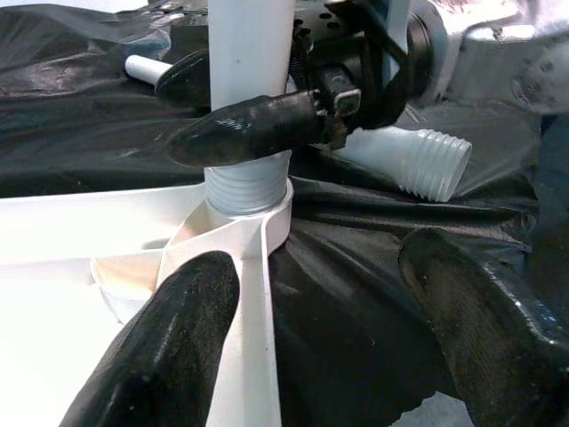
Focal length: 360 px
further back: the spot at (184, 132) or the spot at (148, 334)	The spot at (184, 132)
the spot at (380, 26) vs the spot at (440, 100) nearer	The spot at (380, 26)
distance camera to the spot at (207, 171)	19.4 cm
